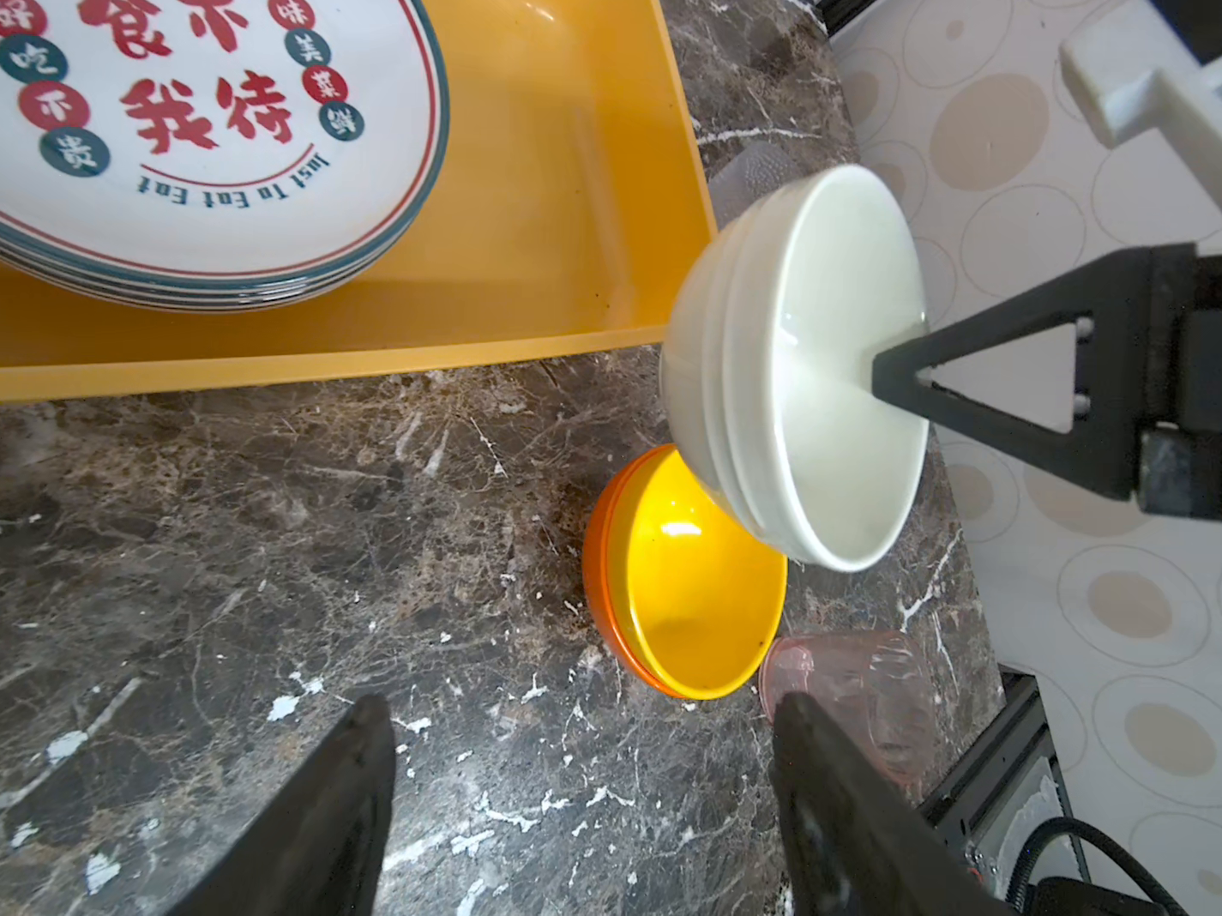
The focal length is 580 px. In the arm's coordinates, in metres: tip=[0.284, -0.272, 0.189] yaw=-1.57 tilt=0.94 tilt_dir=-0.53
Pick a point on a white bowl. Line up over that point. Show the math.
White bowl: at (763, 431)
Where the gripper would land: (322, 656)
Offset right in the image ≈ 0.060 m
Offset up in the image ≈ 0.057 m
Image right, in the arm's axes = (cos(yaw), sin(yaw)) = (cos(-1.57), sin(-1.57)) = (0.001, -1.000)
Image up, in the arm's axes = (-sin(yaw), cos(yaw)) = (1.000, 0.001)
Move = offset right × image right + offset up × image up = 0.060 × (0.001, -1.000) + 0.057 × (1.000, 0.001) = (0.057, -0.060) m
Goal = tip + move = (0.284, -0.272) + (0.057, -0.060) = (0.341, -0.332) m
Length of the move = √(0.057² + (-0.060)²) = 0.083 m
Lined up before the move (within 0.02 m)? 0.083 ≥ 0.02, so no
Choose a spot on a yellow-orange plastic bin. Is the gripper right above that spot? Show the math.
Yellow-orange plastic bin: at (557, 238)
Where the gripper would land: (322, 656)
Offset right in the image ≈ 0.105 m
Offset up in the image ≈ 0.214 m
Image right, in the arm's axes = (cos(yaw), sin(yaw)) = (cos(-1.57), sin(-1.57)) = (0.001, -1.000)
Image up, in the arm's axes = (-sin(yaw), cos(yaw)) = (1.000, 0.001)
Move = offset right × image right + offset up × image up = 0.105 × (0.001, -1.000) + 0.214 × (1.000, 0.001) = (0.214, -0.105) m
Goal = tip + move = (0.284, -0.272) + (0.214, -0.105) = (0.498, -0.377) m
Length of the move = √(0.214² + (-0.105)²) = 0.238 m
Lined up (within 0.02 m)? 0.238 ≥ 0.02, so no
